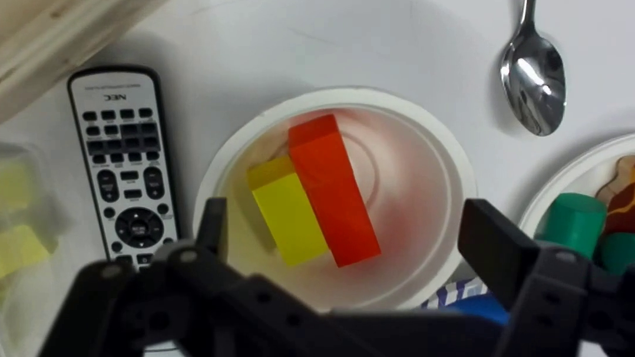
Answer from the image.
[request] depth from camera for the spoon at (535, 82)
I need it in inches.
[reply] Around 9.9 in
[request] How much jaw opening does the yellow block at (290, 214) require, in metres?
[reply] Around 0.029 m
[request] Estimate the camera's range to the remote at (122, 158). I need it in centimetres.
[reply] Around 25.5 cm
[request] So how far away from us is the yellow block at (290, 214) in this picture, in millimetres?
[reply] Around 257 mm
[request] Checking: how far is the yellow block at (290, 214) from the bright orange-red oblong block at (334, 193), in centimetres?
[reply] Around 2.9 cm
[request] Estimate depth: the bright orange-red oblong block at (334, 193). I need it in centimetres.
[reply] Around 25.2 cm
